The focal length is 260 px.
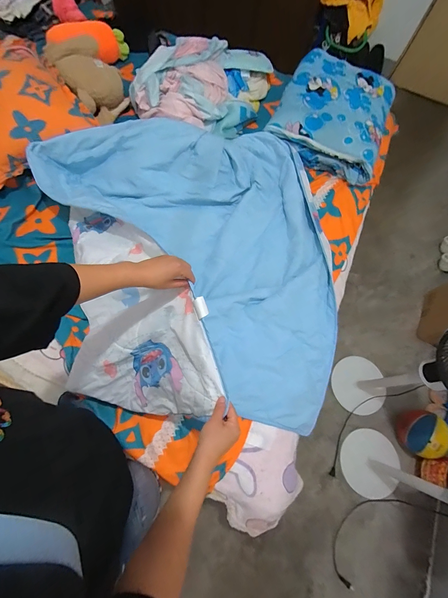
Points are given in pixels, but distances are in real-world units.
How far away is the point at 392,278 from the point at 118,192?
1.575 meters

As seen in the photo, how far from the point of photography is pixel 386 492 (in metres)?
1.183

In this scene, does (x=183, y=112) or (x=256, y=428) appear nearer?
(x=256, y=428)

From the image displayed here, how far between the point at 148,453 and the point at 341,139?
1.307 metres

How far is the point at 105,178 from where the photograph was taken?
3.323 ft

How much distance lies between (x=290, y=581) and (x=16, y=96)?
2166 mm

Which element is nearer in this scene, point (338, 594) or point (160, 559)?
point (160, 559)

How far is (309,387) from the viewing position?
0.817 m

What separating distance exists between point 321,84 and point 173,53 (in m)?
0.651

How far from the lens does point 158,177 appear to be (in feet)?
3.322

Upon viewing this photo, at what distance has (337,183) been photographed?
1.130m

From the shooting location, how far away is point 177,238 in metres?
0.985

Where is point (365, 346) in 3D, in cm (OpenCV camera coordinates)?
(83.8, 27.8, 153.8)

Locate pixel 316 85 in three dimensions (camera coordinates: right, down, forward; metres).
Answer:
(0.400, -0.920, 1.119)

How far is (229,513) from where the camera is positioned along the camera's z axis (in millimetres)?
800

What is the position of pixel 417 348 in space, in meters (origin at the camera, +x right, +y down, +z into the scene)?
(1.050, 0.271, 1.410)

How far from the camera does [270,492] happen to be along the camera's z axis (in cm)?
74.1

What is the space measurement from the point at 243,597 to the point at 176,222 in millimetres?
1506

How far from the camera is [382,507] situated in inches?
46.29

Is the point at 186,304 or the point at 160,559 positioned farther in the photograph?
the point at 186,304

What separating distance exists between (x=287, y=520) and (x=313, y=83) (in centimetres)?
195.7

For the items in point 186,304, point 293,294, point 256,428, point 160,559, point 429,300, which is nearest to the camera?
point 160,559

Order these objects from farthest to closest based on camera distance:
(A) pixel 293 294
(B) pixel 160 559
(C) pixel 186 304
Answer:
(A) pixel 293 294, (C) pixel 186 304, (B) pixel 160 559
